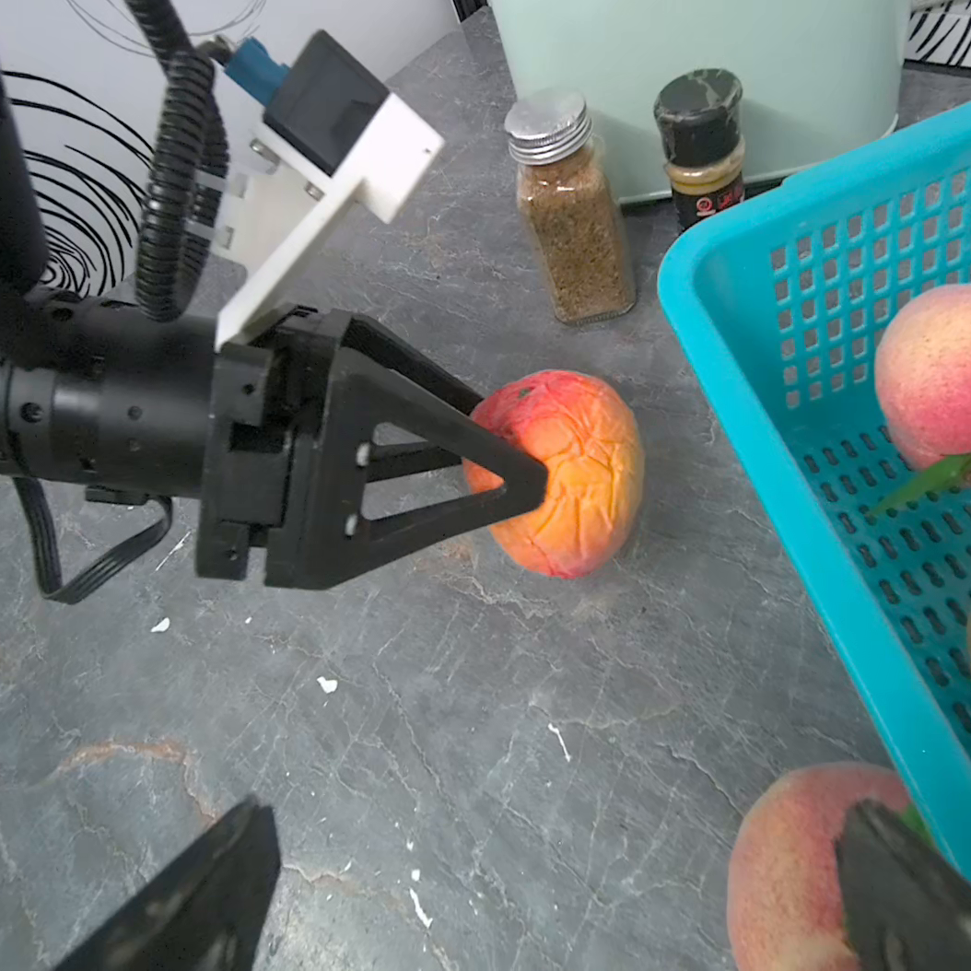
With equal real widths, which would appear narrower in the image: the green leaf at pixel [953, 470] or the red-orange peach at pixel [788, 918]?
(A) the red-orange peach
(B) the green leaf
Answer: B
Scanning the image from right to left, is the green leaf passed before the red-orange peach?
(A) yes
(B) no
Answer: A
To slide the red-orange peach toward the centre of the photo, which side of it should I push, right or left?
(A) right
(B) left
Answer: A
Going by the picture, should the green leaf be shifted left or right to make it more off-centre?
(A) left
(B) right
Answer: B
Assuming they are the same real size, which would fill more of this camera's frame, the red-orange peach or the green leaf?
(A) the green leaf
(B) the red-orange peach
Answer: B
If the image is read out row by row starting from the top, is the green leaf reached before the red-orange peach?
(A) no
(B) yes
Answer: B
